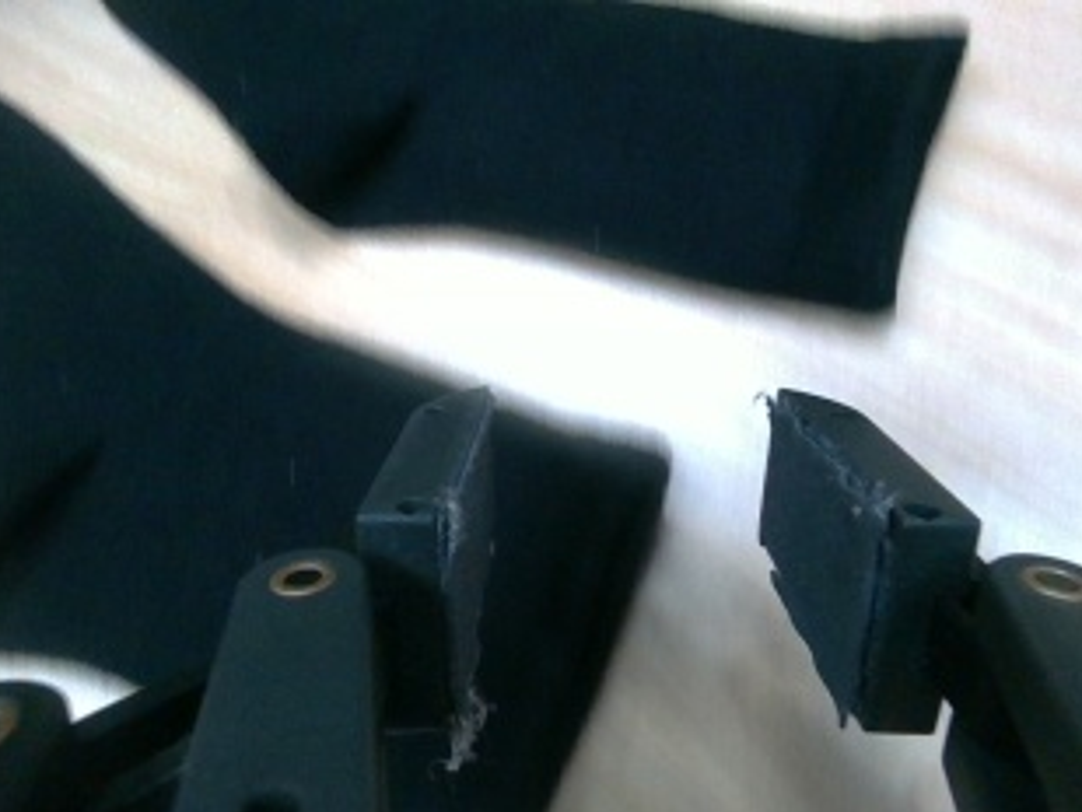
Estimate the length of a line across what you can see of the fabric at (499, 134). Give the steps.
Real size ≈ 16.4 cm
Opposite edges: (223, 110), (918, 171)
Size in pixels = √((918 − 223)² + (171 − 110)²) = 698 px
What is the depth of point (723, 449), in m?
0.137
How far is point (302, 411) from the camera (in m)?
0.146
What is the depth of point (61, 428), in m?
0.154
